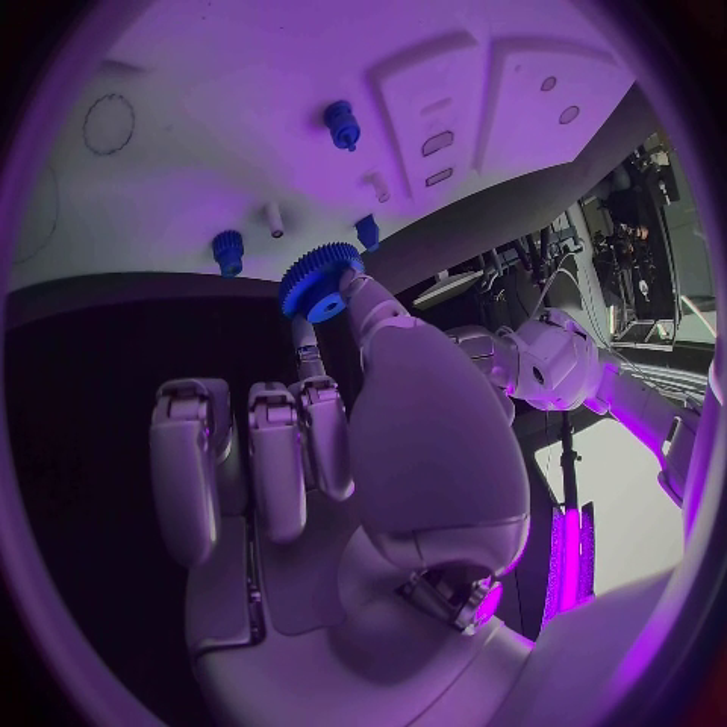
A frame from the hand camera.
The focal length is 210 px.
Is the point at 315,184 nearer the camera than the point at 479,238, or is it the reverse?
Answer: point at 315,184
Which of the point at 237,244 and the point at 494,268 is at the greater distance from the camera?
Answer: point at 494,268
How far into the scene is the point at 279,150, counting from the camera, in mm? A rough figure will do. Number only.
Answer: 80
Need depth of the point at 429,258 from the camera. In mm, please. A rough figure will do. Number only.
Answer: 385
